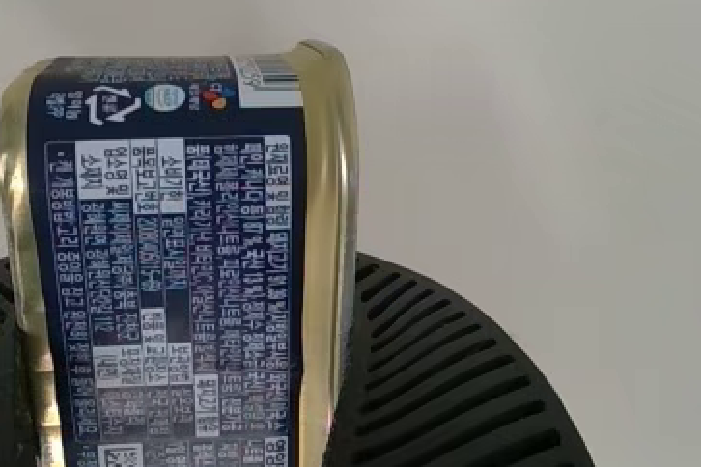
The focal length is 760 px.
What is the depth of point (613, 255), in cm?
27.9
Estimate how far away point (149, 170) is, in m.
0.097
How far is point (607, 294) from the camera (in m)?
0.283
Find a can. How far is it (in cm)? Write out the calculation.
Pixel: (178, 190)
Edge pixels: (21, 326), (350, 303)
Span in the image = √((350 - 21)² + (326 - 303)²) = 330 px
Actual span ≈ 4.5 cm
Depth = focal length × actual span / span in the image = 760 × 4.5 / 330 = 10.4 cm
